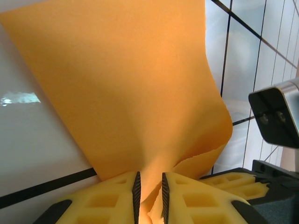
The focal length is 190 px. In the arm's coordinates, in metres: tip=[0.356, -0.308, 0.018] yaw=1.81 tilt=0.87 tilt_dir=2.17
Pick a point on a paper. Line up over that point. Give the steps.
Paper: at (131, 84)
Where the gripper would land: (139, 174)
Gap right in the picture: about -0.005 m
Gap up in the picture: about 0.048 m
Picture right, in the arm's axes = (cos(yaw), sin(yaw)) = (cos(1.81), sin(1.81)) = (-0.237, 0.972)
Picture up, in the arm's axes = (-sin(yaw), cos(yaw)) = (-0.972, -0.237)
Move = gap right * picture right + gap up * picture up = -0.005 * (-0.237, 0.972) + 0.048 * (-0.972, -0.237) = (-0.045, -0.016) m
New position = tip + move = (0.356, -0.308) + (-0.045, -0.016) = (0.311, -0.324) m
Length of the move = sqrt((-0.045)^2 + (-0.016)^2) = 0.048 m
Lined up before the move (within 0.02 m)? 0.048 >= 0.02, so no
